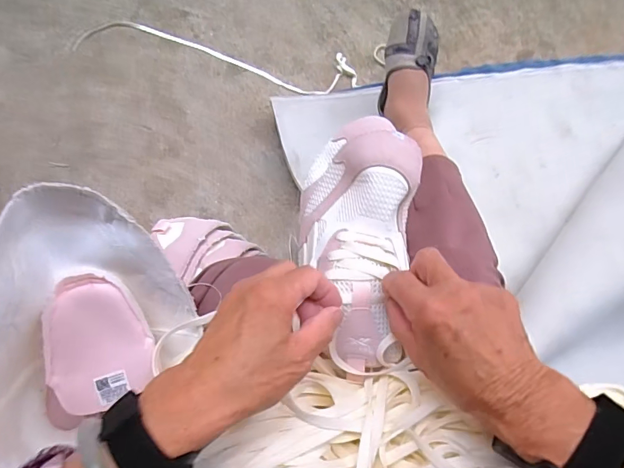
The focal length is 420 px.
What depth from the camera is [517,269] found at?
71.3 cm

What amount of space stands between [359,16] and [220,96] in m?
0.33

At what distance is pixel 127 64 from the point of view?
831 millimetres

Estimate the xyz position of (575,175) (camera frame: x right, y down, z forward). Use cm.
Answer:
(45.3, -10.2, 75.8)

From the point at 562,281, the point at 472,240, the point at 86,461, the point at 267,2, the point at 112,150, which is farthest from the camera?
the point at 267,2

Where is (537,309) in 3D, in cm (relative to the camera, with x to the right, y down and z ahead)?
(35.3, 11.9, 68.6)

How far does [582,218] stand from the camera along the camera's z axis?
0.72 metres

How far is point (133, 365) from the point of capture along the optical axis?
0.35 meters

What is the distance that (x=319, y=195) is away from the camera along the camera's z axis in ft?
1.30

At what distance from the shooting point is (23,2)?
861 millimetres

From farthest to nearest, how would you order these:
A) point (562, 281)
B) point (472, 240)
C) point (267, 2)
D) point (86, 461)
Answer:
point (267, 2) > point (562, 281) > point (472, 240) > point (86, 461)

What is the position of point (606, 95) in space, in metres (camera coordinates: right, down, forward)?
(0.549, -0.260, 0.825)

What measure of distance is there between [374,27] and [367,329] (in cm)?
71.2

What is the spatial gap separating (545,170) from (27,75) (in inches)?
40.41

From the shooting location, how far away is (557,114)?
81.0 cm

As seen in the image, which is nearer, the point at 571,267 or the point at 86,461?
the point at 86,461

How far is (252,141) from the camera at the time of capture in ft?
2.59

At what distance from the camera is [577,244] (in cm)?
69.9

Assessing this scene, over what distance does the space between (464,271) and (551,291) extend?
377 millimetres

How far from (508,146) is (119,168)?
72.6cm

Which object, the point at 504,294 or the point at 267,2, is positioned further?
the point at 267,2

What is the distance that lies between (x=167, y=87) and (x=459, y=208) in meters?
0.62

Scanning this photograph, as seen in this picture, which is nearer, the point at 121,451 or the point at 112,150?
the point at 121,451
